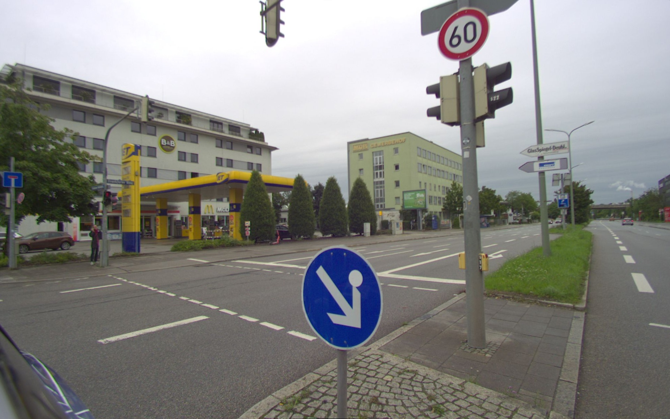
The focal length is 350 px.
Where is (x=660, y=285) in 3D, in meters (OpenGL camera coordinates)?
(7.39, -1.68, -7.79)

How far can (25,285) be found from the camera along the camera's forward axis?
1155 centimetres

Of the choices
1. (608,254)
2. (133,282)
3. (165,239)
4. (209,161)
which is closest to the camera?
(133,282)

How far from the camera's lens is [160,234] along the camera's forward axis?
39368 mm

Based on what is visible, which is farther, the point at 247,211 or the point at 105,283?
the point at 247,211

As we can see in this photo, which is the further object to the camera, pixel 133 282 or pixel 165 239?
pixel 165 239

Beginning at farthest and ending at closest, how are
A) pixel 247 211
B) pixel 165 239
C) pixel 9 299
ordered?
pixel 165 239
pixel 247 211
pixel 9 299

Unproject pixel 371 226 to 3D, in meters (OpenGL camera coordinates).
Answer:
(4.41, -1.90, -37.02)

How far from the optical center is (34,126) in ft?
49.9

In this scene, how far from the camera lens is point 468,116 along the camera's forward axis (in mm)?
4056

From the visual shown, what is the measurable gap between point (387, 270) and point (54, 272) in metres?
12.9

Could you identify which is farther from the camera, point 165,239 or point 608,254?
point 165,239

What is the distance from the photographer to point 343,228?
1309 inches

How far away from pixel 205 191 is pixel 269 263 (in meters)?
19.9

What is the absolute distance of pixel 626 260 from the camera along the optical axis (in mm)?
12251

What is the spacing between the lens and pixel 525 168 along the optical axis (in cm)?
1041

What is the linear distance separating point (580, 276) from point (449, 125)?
5349mm

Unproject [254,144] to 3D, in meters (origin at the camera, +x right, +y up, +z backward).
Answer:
(-12.88, 10.73, -59.92)

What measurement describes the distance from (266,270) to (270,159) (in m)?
52.4

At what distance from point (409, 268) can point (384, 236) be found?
27.0m

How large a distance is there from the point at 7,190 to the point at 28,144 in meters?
2.77

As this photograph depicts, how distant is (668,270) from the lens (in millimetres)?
9903

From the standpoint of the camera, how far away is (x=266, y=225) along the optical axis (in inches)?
996
